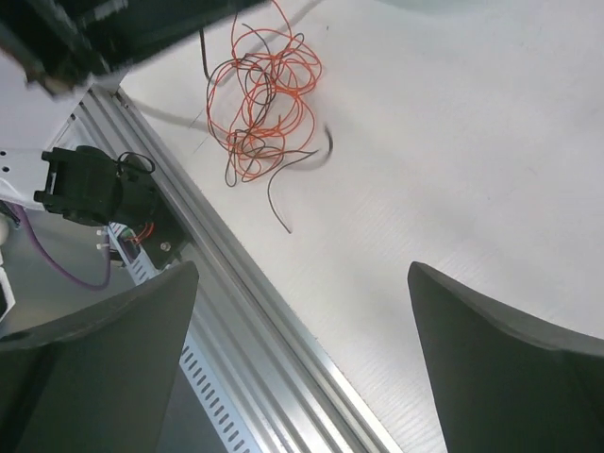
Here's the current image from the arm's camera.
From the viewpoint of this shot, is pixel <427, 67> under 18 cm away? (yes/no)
No.
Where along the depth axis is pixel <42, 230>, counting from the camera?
66.2 cm.
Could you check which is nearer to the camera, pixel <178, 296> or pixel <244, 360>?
Pixel <178, 296>.
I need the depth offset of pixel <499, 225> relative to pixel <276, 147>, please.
-12.2 cm.
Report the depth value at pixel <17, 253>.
68.2 cm.
